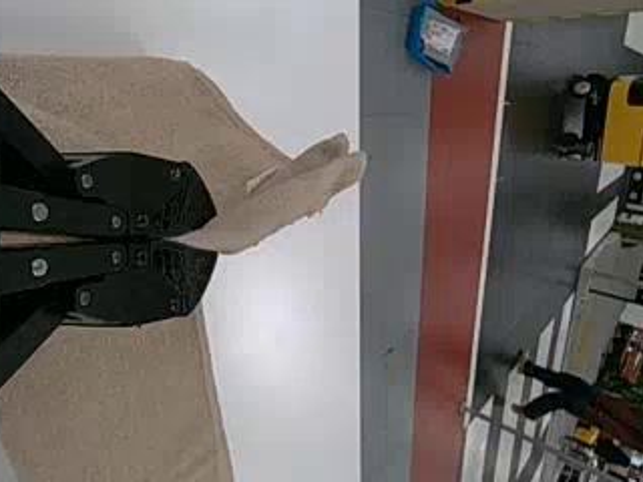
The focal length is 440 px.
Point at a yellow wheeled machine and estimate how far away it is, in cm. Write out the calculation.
Position in the image: (613, 115)
Edge pixels: (608, 161), (617, 77)
Size in pixels = sqrt((617 - 608)^2 + (161 - 77)^2) = 84 px
True size: about 71.3 cm
Depth = focal length * true size / size in pixels = 440 * 71.3 / 84 = 373.5 cm
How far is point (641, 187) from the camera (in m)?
7.81
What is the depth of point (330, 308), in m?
0.57
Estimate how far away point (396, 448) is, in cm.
268.7
